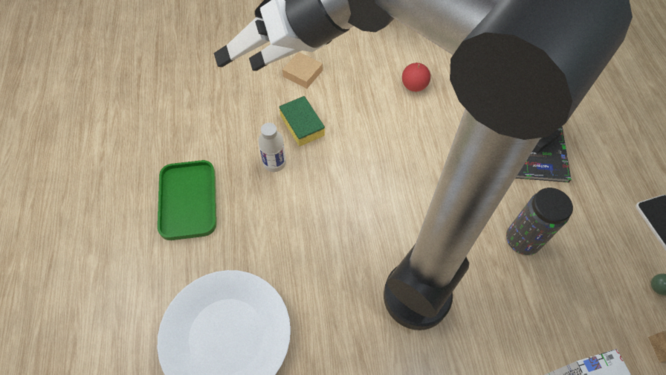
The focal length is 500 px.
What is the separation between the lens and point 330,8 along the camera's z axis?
0.579 meters

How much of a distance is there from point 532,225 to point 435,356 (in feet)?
0.924

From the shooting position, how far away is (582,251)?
95.3 centimetres

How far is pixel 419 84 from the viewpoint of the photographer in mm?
1101

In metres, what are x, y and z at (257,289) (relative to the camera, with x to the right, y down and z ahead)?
(-0.137, 0.185, 0.896)

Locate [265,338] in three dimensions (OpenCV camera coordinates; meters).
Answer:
(-0.117, 0.262, 0.863)

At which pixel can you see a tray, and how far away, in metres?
(186, 200), 0.997 metres

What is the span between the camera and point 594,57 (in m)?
0.331

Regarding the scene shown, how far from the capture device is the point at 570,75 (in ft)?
1.033

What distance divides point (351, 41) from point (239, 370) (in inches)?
31.35

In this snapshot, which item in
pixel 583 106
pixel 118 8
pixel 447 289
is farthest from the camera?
pixel 118 8

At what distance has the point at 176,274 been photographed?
0.925 meters

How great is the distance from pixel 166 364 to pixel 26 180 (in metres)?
0.508

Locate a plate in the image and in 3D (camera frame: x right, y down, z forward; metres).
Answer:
(224, 327), at (-0.191, 0.247, 0.873)

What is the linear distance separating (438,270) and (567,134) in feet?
1.950

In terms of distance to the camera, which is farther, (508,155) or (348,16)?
(348,16)

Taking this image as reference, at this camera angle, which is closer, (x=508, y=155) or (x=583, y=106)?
(x=508, y=155)

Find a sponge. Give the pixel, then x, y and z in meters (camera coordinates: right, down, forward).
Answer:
(302, 120), at (-0.066, -0.142, 1.058)

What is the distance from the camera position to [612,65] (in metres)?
1.188

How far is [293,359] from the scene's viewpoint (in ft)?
2.795

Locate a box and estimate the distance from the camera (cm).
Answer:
(302,70), 113.8 cm
